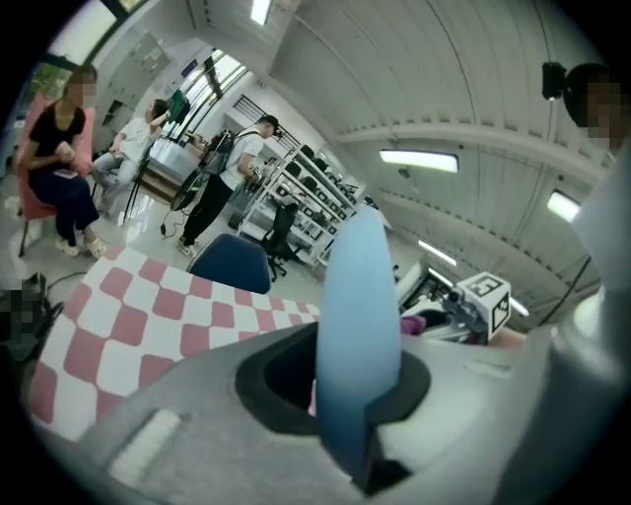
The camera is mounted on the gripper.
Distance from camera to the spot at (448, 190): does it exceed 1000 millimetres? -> Yes
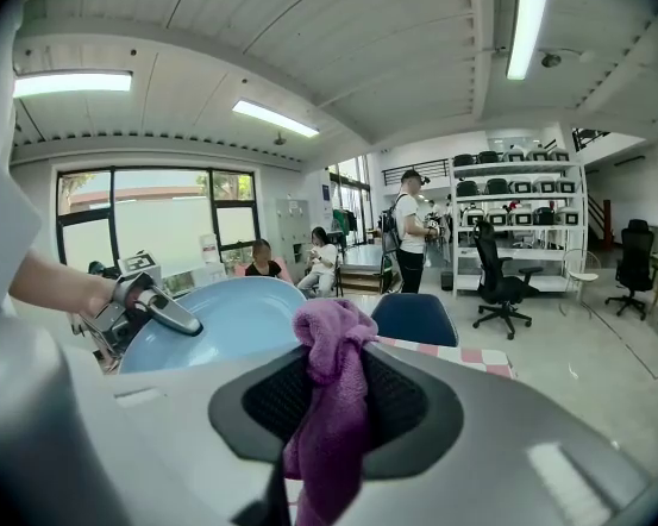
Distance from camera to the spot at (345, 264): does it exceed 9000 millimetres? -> No
